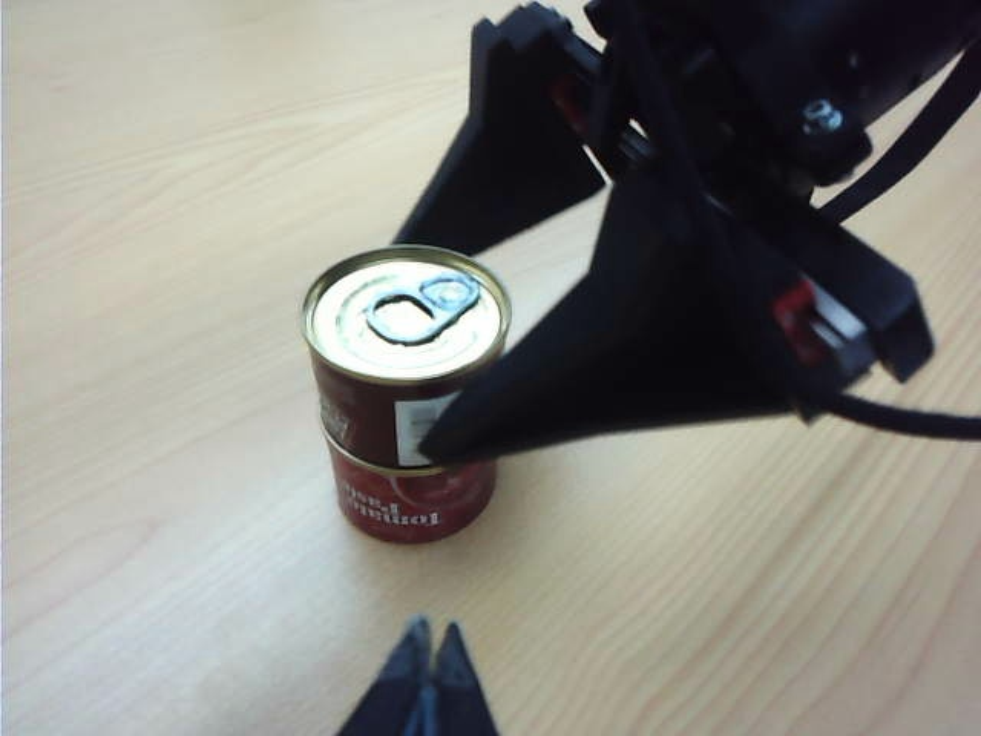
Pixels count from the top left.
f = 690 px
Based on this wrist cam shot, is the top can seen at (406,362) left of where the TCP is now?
Yes.
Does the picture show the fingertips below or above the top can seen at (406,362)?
Below.
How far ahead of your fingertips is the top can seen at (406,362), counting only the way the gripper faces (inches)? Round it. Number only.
3
